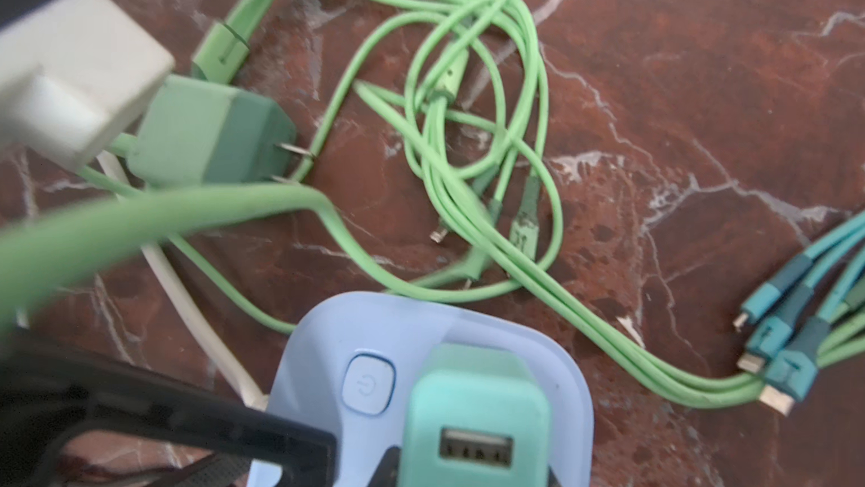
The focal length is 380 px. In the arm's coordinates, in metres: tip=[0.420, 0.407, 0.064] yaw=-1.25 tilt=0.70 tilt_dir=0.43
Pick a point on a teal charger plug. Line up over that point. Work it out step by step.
Teal charger plug: pixel (475, 406)
Going straight down, the gripper lands at: (453, 466)
Offset right in the image ≈ 0.007 m
Offset up in the image ≈ 0.017 m
Image right, in the arm's axes = (cos(yaw), sin(yaw)) = (cos(-1.25), sin(-1.25)) = (0.315, -0.949)
Image up, in the arm's axes = (-sin(yaw), cos(yaw)) = (0.949, 0.315)
Move = offset right × image right + offset up × image up = 0.007 × (0.315, -0.949) + 0.017 × (0.949, 0.315) = (0.018, -0.001) m
New position = tip + move = (0.420, 0.407) + (0.018, -0.001) = (0.438, 0.406) m
Distance to move = √(0.018² + (-0.001)²) = 0.018 m
Lined up before the move (within 0.02 m)? 0.018 < 0.02, so yes
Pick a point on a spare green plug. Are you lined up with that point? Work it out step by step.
Spare green plug: pixel (205, 136)
Going straight down, the gripper lands at: (453, 466)
Offset right in the image ≈ -0.094 m
Offset up in the image ≈ 0.098 m
Image right, in the arm's axes = (cos(yaw), sin(yaw)) = (cos(-1.25), sin(-1.25)) = (0.315, -0.949)
Image up, in the arm's axes = (-sin(yaw), cos(yaw)) = (0.949, 0.315)
Move = offset right × image right + offset up × image up = -0.094 × (0.315, -0.949) + 0.098 × (0.949, 0.315) = (0.063, 0.120) m
New position = tip + move = (0.420, 0.407) + (0.063, 0.120) = (0.483, 0.527) m
Distance to move = √(0.063² + 0.120²) = 0.136 m
Lined up (within 0.02 m)? 0.136 ≥ 0.02, so no
